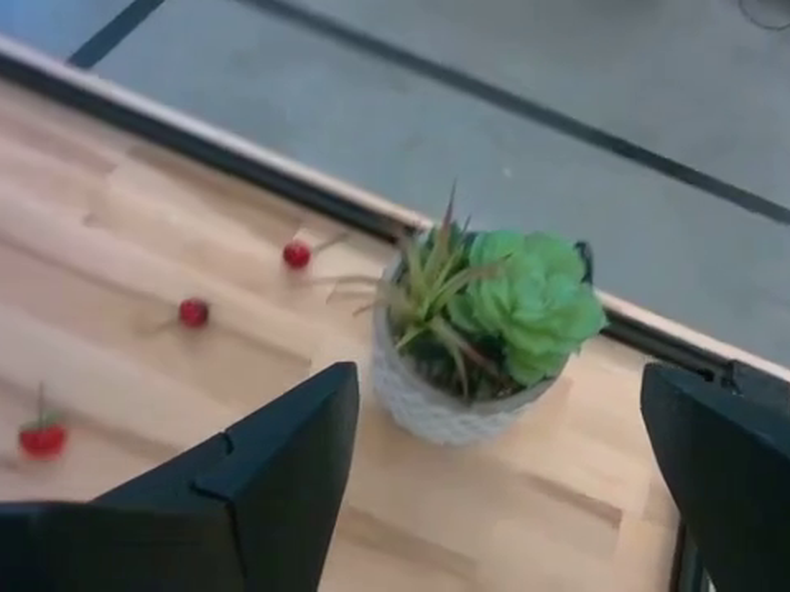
If a line-scan sensor read this frame column by column starting from the left edge, which would it capture first, the red berry at pixel x=297, y=249 or the red cherry at pixel x=41, y=436?
=> the red cherry
Splitting the photo into two halves along a vertical line through the gripper, is the red cherry at pixel x=41, y=436 found in the left or right part?
=> left
In a top-to-bottom list of what's in the photo, would the red berry at pixel x=297, y=249 be placed ahead of the red cherry at pixel x=41, y=436?
=> yes
Printing this photo line by line beginning at the top, would the red cherry at pixel x=41, y=436 start printing later than the red berry at pixel x=297, y=249?
=> yes
From the camera's view, which way should the gripper move to get away from the red berry at pixel x=297, y=249: right or left?
=> right
